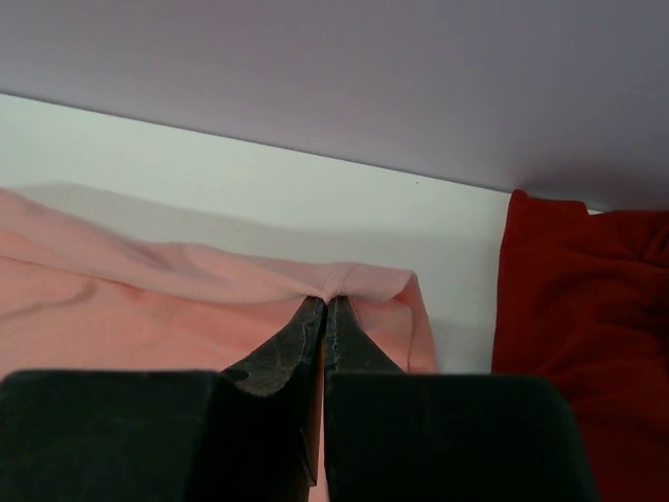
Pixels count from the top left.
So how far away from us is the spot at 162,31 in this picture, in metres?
Maybe 0.219 metres.

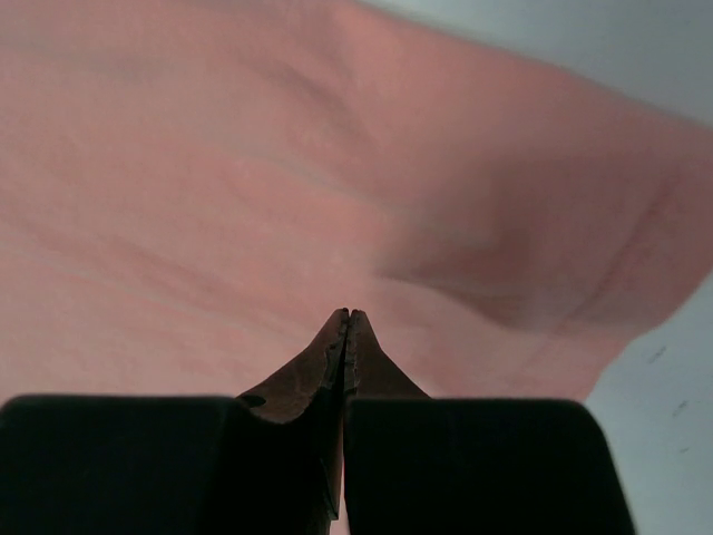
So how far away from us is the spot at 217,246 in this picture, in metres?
Maybe 0.172 metres.

